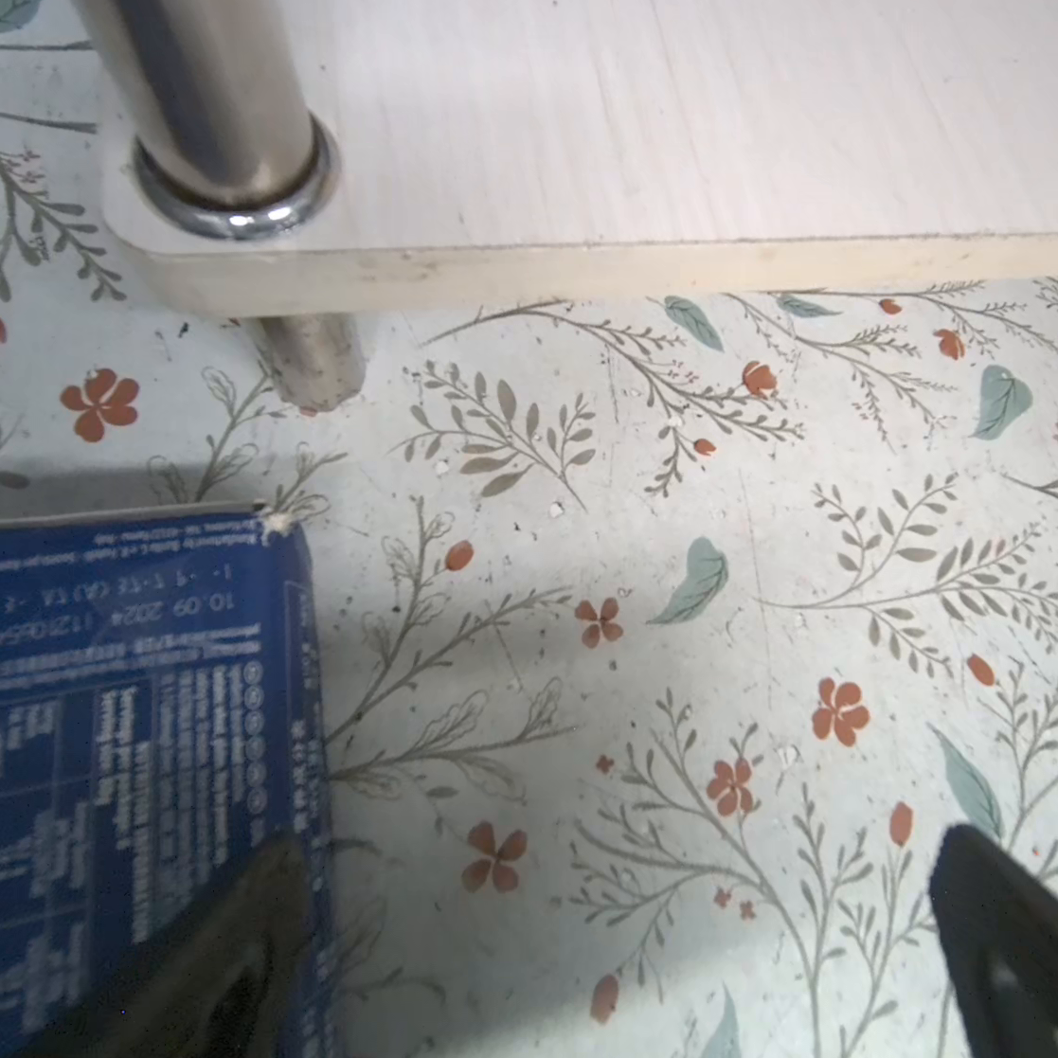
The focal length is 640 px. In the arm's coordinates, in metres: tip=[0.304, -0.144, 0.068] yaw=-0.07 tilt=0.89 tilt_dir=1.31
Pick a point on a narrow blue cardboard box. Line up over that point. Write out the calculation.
Narrow blue cardboard box: at (35, 738)
Spot straight below the gripper: (564, 834)
Gap right in the image ≈ -0.090 m
Gap up in the image ≈ 0.016 m
Image right, in the arm's axes = (cos(yaw), sin(yaw)) = (cos(-0.07), sin(-0.07)) = (0.998, -0.070)
Image up, in the arm's axes = (-sin(yaw), cos(yaw)) = (0.070, 0.998)
Move = gap right × image right + gap up × image up = -0.090 × (0.998, -0.070) + 0.016 × (0.070, 0.998) = (-0.089, 0.022) m
New position = tip + move = (0.304, -0.144) + (-0.089, 0.022) = (0.215, -0.122) m
Distance to move = √((-0.089)² + 0.022²) = 0.092 m
Already lined up (within 0.02 m)? 0.092 ≥ 0.02, so no
